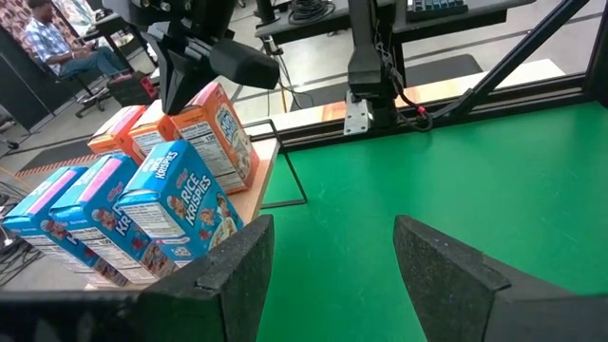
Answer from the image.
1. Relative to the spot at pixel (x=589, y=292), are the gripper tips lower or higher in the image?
Higher
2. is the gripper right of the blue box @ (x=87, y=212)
Yes
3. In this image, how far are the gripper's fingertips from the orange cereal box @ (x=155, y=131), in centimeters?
29.7 cm
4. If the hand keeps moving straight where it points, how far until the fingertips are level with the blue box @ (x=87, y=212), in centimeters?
13.2 cm
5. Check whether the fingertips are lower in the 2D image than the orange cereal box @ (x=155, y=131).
Yes
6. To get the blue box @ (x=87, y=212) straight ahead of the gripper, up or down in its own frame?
Down
